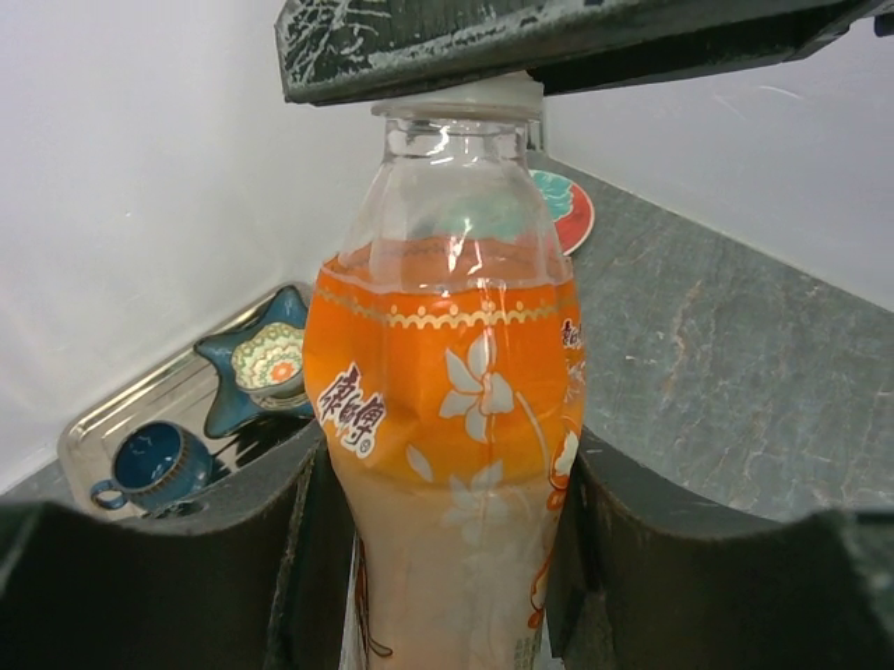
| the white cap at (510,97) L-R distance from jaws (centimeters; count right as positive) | 1.1 |
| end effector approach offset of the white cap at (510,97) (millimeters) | 8 |
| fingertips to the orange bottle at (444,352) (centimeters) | 6.9 |
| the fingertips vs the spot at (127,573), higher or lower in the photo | higher |
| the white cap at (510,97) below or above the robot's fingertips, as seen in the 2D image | above |
